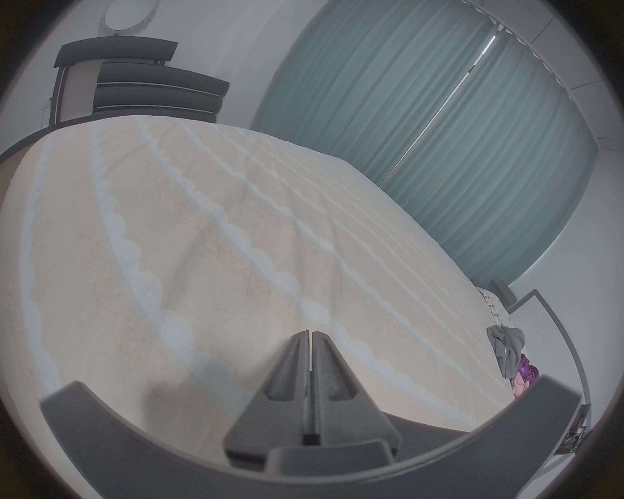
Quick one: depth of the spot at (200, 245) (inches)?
Around 4.1 inches.

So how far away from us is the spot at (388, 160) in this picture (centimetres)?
Around 126.4 centimetres.

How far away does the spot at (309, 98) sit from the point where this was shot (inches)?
Around 51.1 inches.

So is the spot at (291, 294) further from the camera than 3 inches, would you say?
Yes.

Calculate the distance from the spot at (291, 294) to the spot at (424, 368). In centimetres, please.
Around 17.1 centimetres.

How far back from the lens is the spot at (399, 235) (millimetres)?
Around 431 millimetres.

